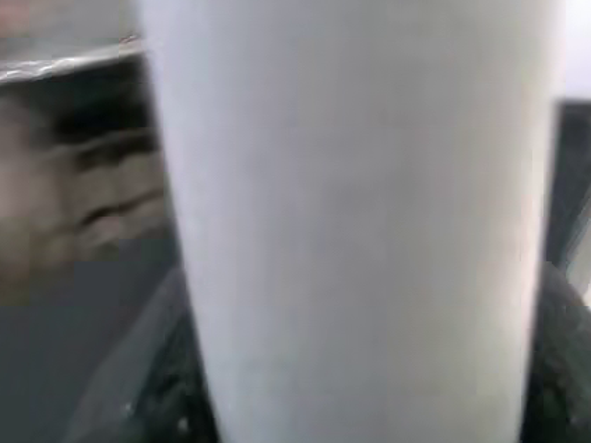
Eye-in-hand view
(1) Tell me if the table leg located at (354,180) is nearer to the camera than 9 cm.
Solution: Yes
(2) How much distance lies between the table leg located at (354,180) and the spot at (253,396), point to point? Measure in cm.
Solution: 2.3 cm
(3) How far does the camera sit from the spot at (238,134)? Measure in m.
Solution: 0.052 m
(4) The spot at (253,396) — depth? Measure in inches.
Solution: 2.2 in
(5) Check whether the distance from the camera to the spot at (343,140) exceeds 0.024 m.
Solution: Yes
